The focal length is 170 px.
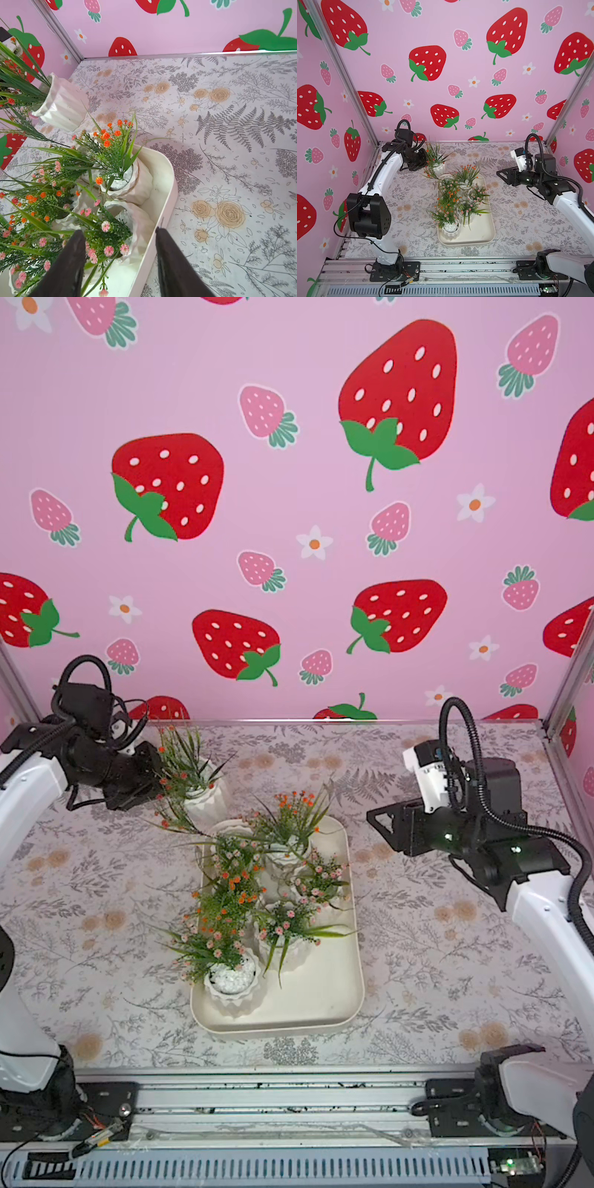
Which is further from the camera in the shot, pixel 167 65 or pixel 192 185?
pixel 167 65

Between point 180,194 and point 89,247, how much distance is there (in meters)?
0.20

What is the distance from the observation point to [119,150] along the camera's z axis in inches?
9.20

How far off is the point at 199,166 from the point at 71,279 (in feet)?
1.01

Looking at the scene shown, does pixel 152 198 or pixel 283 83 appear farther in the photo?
pixel 283 83

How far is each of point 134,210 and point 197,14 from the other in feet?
1.49

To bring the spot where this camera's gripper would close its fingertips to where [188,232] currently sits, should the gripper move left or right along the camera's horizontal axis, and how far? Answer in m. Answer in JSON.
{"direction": "right", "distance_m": 0.081}

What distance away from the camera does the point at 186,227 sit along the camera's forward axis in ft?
1.00

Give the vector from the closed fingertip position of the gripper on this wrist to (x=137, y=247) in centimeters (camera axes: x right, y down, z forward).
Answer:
(-0.2, 8.6, 15.2)

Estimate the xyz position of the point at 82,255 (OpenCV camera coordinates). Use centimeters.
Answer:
(-3.7, 5.5, 8.8)

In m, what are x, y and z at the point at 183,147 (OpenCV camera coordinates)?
(0.070, -0.003, 0.377)

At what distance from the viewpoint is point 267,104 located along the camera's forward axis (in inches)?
14.28

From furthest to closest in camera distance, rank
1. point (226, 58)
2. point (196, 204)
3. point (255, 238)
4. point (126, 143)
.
point (226, 58), point (196, 204), point (255, 238), point (126, 143)

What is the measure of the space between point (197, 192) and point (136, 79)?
0.38 meters

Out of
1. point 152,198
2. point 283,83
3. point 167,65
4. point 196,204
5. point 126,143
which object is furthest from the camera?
point 167,65

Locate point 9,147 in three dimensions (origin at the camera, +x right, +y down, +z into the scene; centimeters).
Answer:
(-60.6, -0.6, 63.2)

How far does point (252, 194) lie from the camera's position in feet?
0.99

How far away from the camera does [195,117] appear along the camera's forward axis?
15.81 inches

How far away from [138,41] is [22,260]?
62.6 centimetres

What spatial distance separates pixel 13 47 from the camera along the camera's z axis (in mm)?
235

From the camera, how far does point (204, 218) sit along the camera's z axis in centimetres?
30.5

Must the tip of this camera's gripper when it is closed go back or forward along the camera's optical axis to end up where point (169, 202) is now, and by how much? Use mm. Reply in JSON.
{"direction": "forward", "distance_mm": 177}

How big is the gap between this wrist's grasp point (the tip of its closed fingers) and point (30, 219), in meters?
0.21

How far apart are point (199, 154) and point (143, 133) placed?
14.2cm

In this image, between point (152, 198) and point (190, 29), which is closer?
point (152, 198)

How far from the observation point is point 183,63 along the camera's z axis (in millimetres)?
495

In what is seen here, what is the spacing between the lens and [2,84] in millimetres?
230
